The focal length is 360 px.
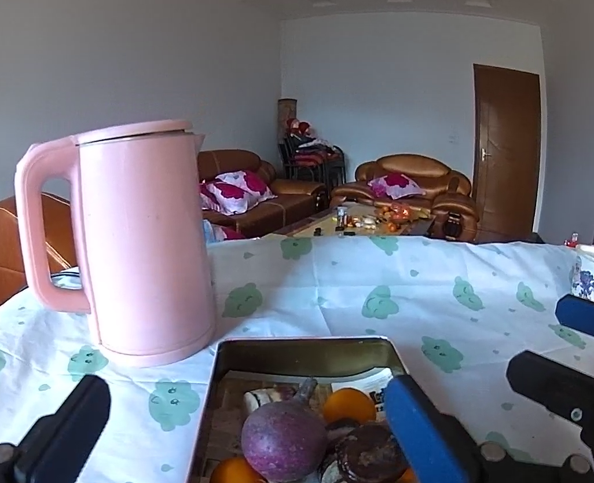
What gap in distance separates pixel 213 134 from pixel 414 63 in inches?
103.92

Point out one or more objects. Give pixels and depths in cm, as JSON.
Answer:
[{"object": "tall pink kettle", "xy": [140, 242], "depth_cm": 28.8}, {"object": "round purple fruit", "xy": [283, 441], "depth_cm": 16.5}, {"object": "pink-walled metal tin", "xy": [302, 344], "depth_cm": 29.2}]

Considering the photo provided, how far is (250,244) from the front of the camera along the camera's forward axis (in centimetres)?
49.4

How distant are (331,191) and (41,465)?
12.499 ft

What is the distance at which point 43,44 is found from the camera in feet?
5.689

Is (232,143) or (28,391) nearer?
(28,391)

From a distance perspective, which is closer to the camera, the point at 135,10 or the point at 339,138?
the point at 135,10

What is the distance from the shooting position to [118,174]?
0.267 meters

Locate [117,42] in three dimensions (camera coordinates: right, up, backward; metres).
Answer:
(-1.388, 1.698, -2.311)

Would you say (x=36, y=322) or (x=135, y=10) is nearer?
(x=36, y=322)

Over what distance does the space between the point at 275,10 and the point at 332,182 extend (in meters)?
2.457

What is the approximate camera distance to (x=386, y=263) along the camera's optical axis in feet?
1.628

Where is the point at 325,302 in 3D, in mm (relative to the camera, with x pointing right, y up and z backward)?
(37, -77, -449)

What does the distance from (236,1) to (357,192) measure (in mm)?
2721

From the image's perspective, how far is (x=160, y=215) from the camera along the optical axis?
0.293 meters

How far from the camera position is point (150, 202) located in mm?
285

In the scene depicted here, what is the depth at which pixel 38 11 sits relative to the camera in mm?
1610

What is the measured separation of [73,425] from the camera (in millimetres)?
71
